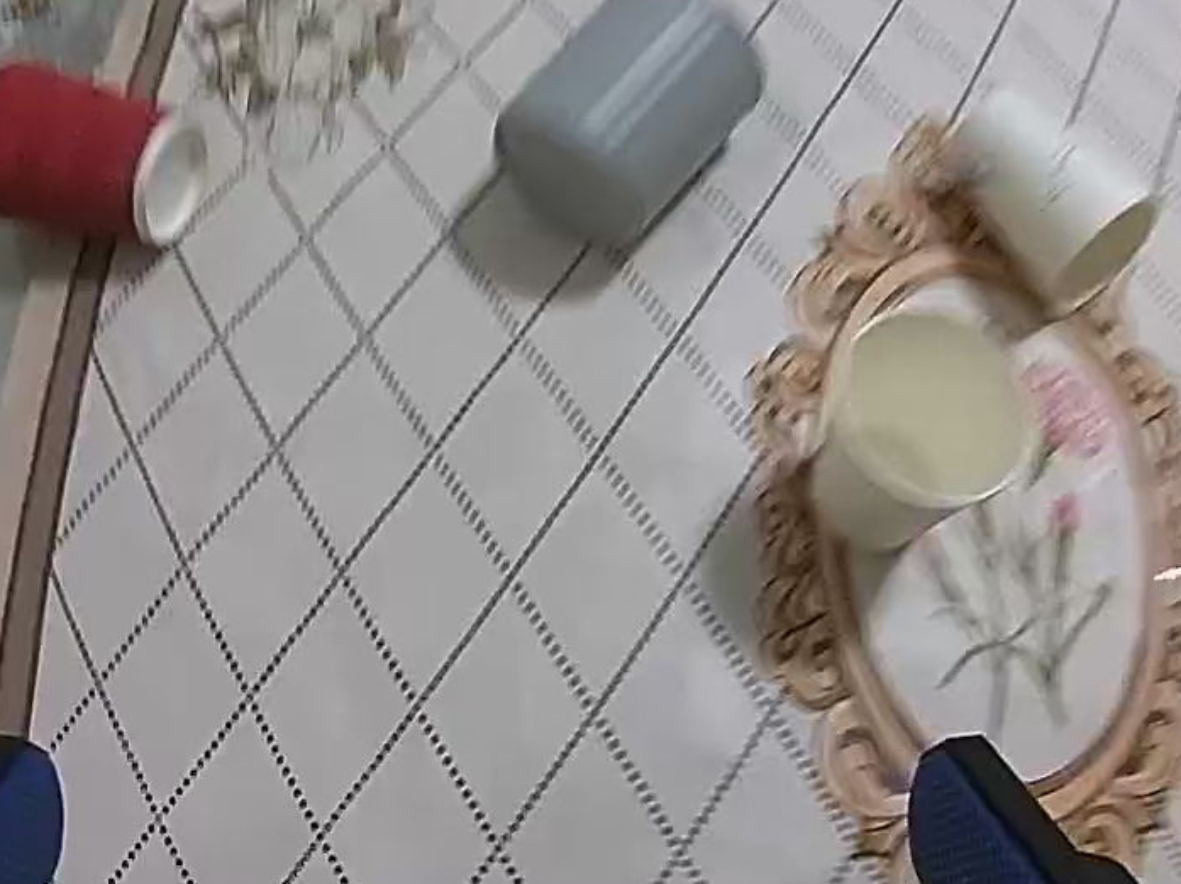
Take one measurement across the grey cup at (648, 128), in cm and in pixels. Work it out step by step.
Actual size ≈ 8.2 cm
Opposite edges: (561, 45), (698, 176)
Size in the image = √((698 − 561)² + (176 − 45)²) = 190 px
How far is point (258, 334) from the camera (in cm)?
46.4
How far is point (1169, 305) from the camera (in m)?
0.43
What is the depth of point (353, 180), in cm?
49.3
